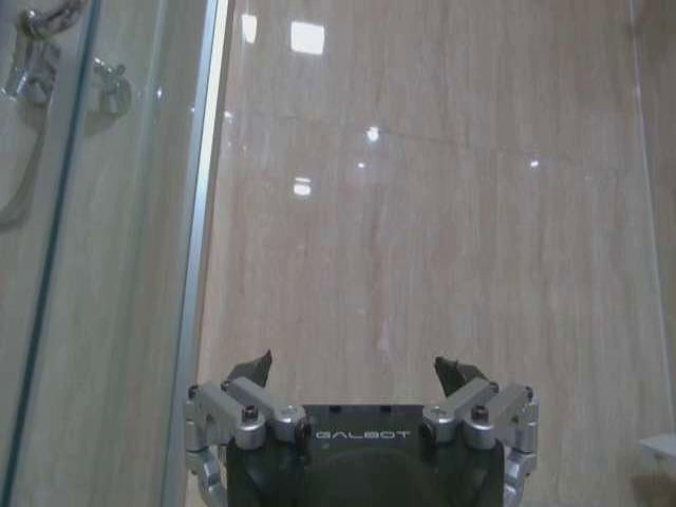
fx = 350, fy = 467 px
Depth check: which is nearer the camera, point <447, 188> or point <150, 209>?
point <150, 209>

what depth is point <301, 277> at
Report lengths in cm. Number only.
71.0

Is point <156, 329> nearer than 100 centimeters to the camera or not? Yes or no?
yes

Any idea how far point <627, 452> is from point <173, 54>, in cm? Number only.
116.4

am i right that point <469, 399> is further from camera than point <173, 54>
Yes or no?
no

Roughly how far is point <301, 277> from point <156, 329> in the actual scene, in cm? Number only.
27.5

